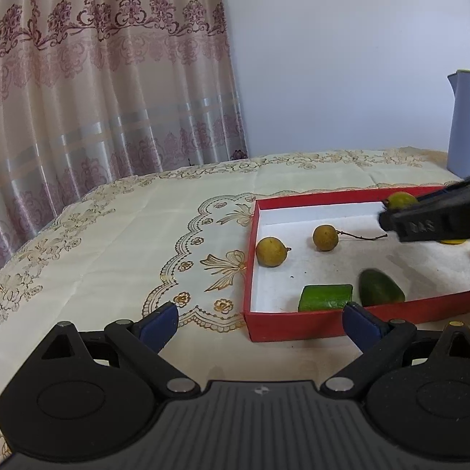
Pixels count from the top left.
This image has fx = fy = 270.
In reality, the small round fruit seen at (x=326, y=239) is 27 mm wide.
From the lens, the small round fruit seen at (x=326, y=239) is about 269 mm away.
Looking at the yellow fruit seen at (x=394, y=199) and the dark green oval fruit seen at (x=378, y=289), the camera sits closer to the dark green oval fruit.
